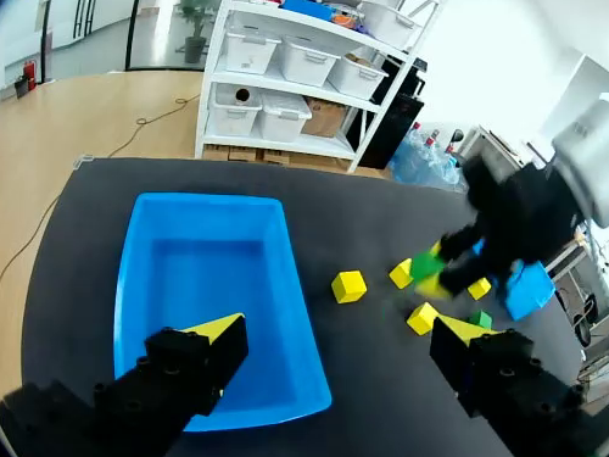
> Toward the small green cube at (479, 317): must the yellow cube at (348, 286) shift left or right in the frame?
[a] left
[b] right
b
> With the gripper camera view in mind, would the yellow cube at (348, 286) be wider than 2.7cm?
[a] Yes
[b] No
a
